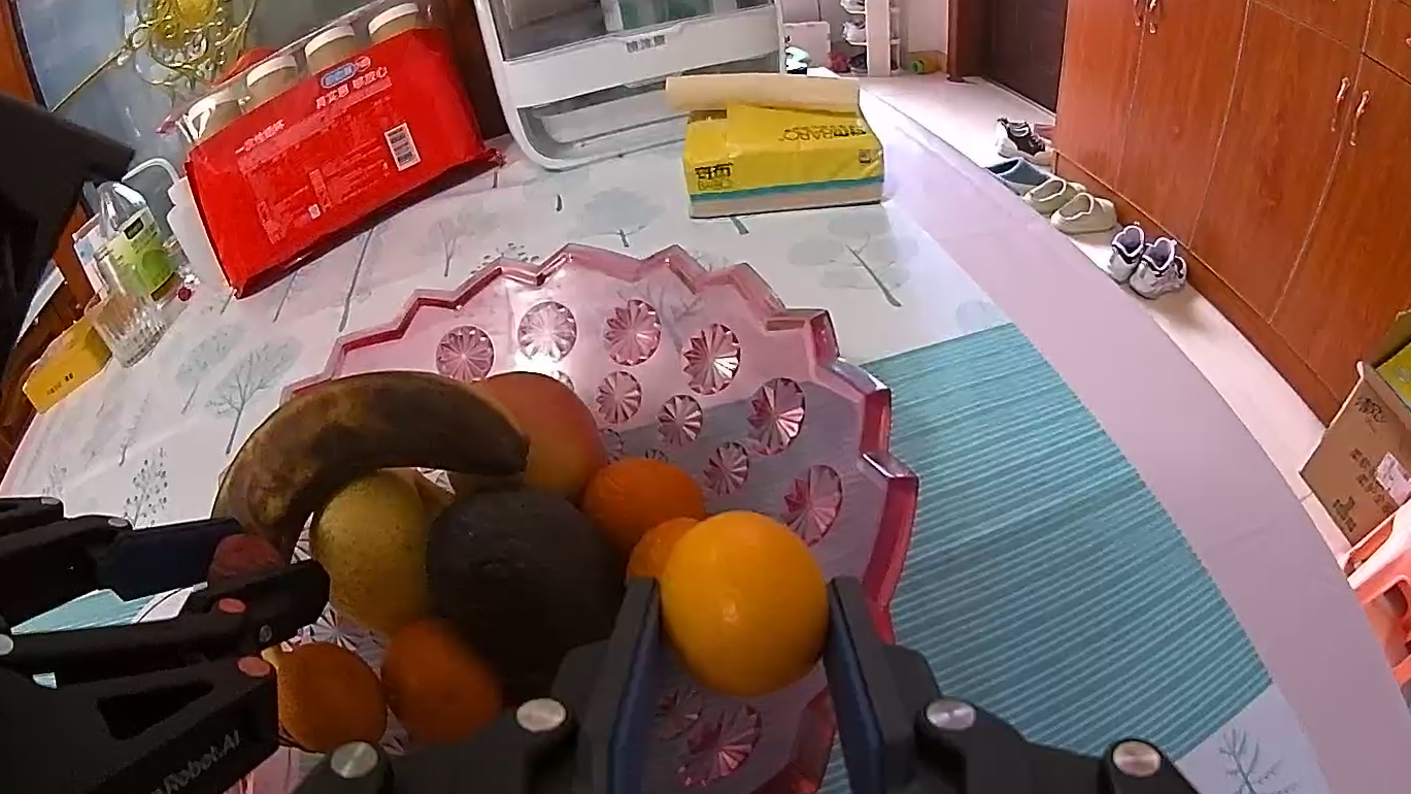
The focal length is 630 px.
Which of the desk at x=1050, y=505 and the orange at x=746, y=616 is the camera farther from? The more distant is the desk.
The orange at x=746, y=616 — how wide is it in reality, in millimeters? Probably around 29 millimeters.
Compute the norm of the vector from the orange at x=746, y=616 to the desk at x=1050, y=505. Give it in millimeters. They're about 195 millimeters apart.
